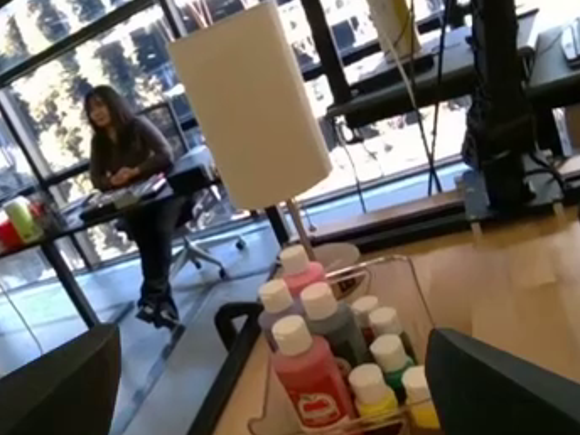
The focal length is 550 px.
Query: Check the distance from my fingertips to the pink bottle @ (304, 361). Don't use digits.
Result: thirty-four centimetres
